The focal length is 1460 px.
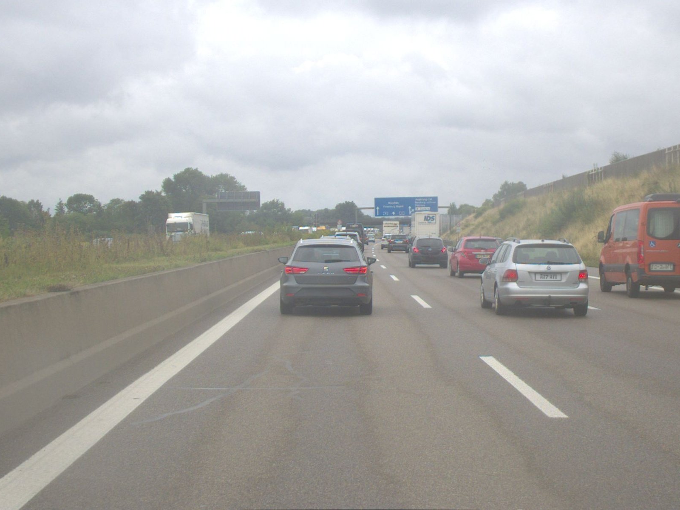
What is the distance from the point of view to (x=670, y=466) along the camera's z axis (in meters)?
9.83

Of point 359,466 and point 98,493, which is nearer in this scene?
point 98,493

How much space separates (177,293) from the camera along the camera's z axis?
21598mm

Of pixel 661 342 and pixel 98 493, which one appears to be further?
pixel 661 342

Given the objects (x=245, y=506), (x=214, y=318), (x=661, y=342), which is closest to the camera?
(x=245, y=506)

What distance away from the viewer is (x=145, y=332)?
1798cm

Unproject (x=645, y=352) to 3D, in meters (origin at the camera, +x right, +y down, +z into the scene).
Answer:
(4.05, 1.29, 19.26)

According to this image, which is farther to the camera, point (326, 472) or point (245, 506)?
point (326, 472)

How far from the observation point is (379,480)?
9076 mm

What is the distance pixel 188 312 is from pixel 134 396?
909 cm

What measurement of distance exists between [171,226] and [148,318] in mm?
17063

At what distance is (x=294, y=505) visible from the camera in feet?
26.9

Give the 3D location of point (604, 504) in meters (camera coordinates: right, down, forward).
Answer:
(1.52, 1.42, 8.36)

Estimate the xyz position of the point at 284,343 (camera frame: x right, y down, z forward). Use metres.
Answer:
(-0.76, 1.22, 20.17)

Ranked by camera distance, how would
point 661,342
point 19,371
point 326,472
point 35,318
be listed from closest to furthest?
point 326,472
point 19,371
point 35,318
point 661,342

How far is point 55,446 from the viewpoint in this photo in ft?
34.2

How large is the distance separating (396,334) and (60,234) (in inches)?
271

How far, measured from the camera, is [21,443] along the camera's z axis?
1047 cm

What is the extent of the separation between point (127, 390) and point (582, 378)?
509 cm

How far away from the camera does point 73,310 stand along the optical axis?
13.8 meters

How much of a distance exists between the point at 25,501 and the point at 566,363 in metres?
10.4

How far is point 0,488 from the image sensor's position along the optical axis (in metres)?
8.67

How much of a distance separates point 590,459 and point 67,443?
3.73 metres
